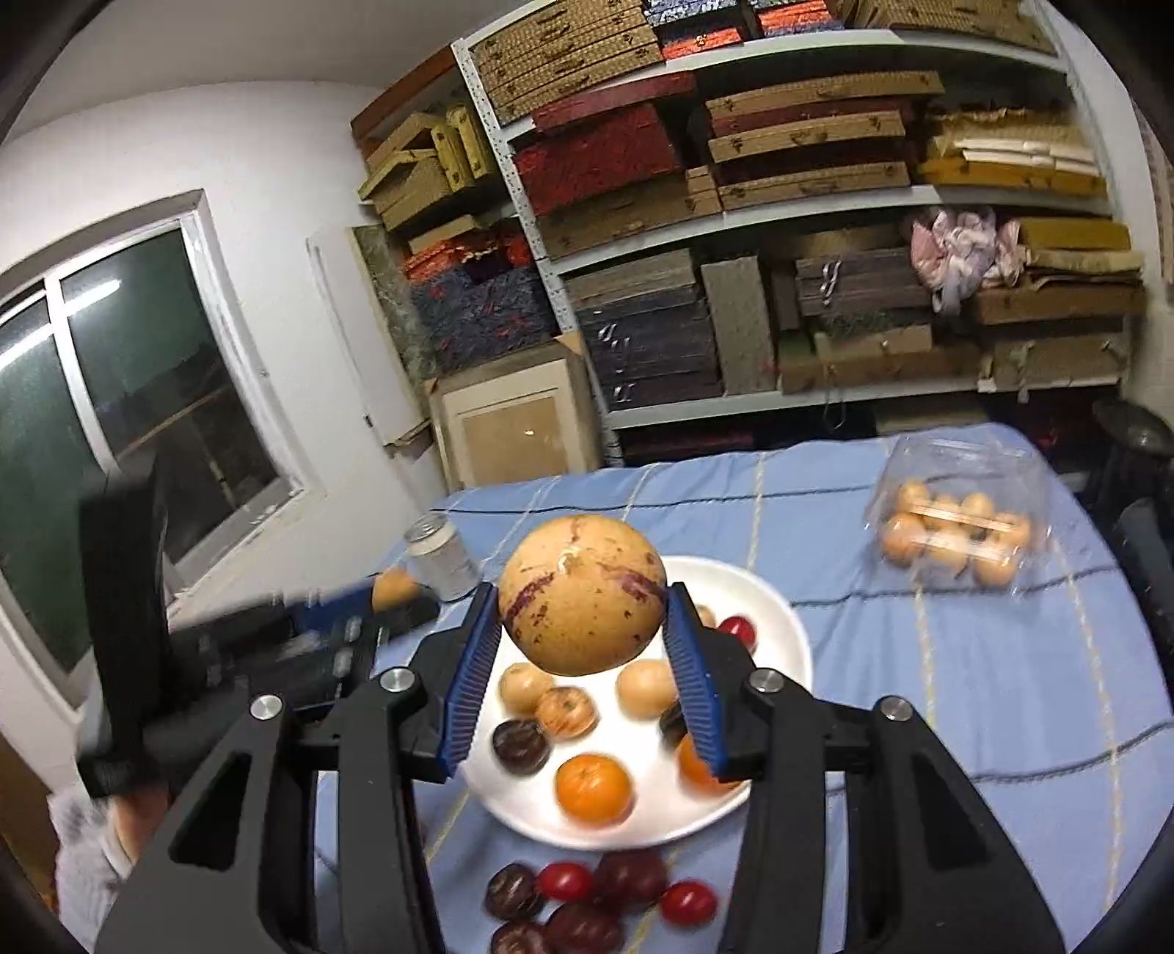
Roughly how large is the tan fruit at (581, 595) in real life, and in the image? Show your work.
Real span ≈ 4.2 cm
Edge pixels: (499, 595), (665, 595)
Span in the image = 665 − 499 = 166 px
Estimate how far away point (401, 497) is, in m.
1.577
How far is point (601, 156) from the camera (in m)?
0.929
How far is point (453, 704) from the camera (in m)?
0.073
